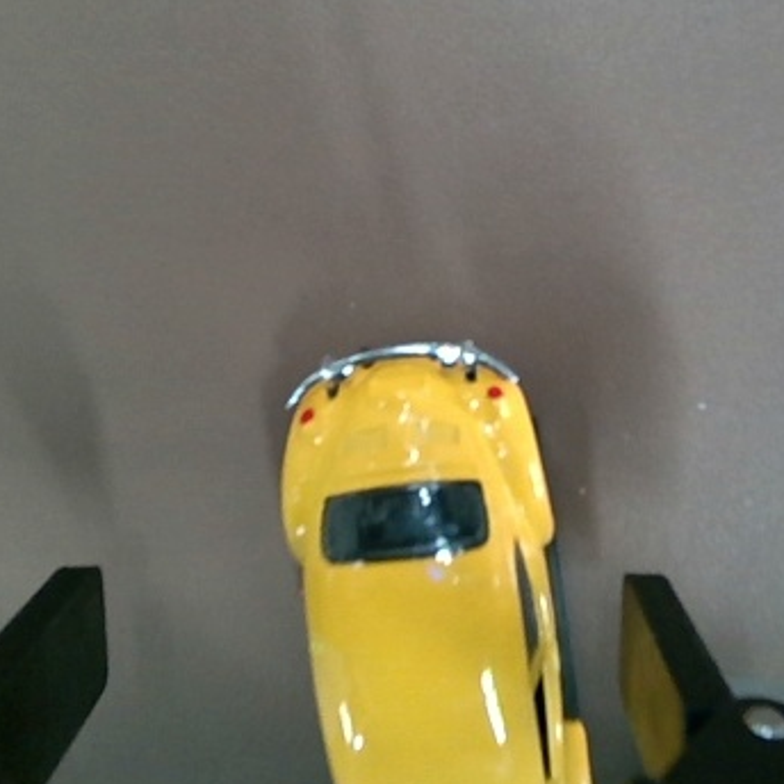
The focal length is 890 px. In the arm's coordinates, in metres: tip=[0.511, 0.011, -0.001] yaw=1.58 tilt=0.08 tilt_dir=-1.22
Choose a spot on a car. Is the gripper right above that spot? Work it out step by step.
Car: pixel (425, 611)
Spot straight below the gripper: (371, 593)
Error right in the picture ~ 0.012 m
Error up in the picture ~ 0.011 m (as if seen from straight overhead; perspective puts the point's pixel below the landing spot)
Picture right, in the arm's axes = (cos(yaw), sin(yaw)) = (cos(1.58), sin(1.58)) = (-0.009, 1.000)
Picture up, in the arm's axes = (-sin(yaw), cos(yaw)) = (-1.000, -0.009)
Move = error right * picture right + error up * picture up = 0.012 * (-0.009, 1.000) + 0.011 * (-1.000, -0.009) = (-0.011, 0.012) m
Target = tip + move = (0.511, 0.011) + (-0.011, 0.012) = (0.500, 0.023) m
Distance to move = sqrt((-0.011)**2 + 0.012**2) = 0.016 m
Lined up (within 0.02 m)? 0.016 < 0.02, so yes
